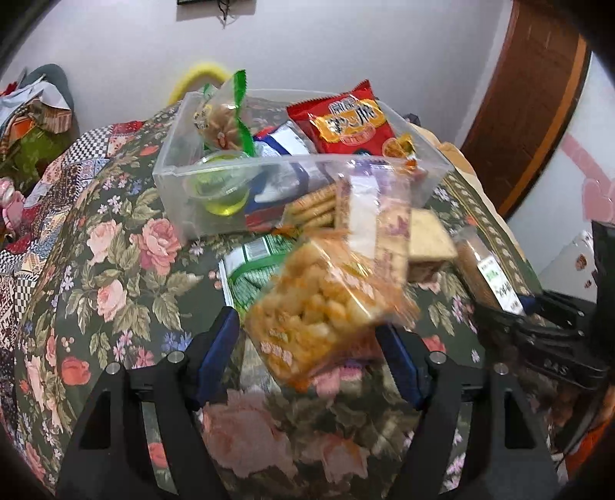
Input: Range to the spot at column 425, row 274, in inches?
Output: 6.6 in
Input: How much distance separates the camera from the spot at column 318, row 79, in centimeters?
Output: 113.3 cm
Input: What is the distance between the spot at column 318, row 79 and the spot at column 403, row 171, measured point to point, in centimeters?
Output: 138.2 cm
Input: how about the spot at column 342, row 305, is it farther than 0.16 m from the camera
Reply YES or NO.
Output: NO
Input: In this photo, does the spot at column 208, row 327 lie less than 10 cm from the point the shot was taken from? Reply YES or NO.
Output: NO
